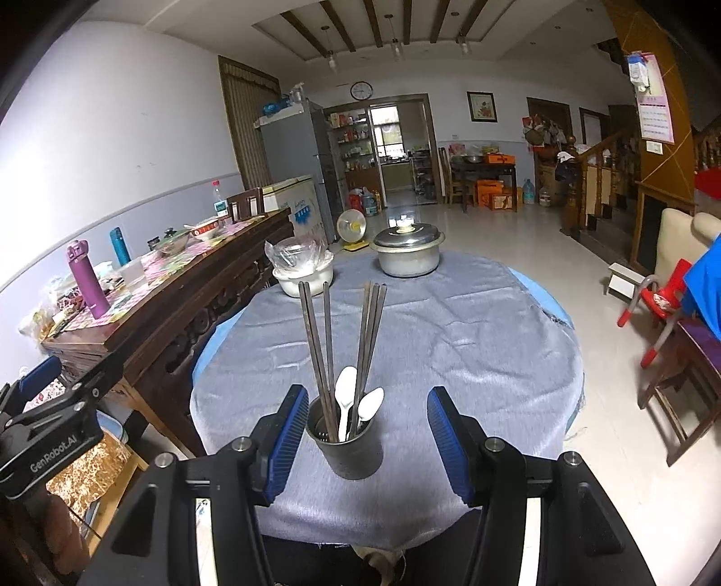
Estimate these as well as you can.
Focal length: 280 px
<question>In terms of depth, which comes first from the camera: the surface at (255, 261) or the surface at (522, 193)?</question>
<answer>surface at (255, 261)</answer>
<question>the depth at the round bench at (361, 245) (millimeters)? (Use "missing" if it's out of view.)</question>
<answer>missing</answer>
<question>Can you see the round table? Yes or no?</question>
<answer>yes</answer>
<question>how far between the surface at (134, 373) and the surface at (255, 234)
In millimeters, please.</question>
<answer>653</answer>
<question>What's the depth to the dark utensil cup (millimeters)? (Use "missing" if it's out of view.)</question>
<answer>263</answer>
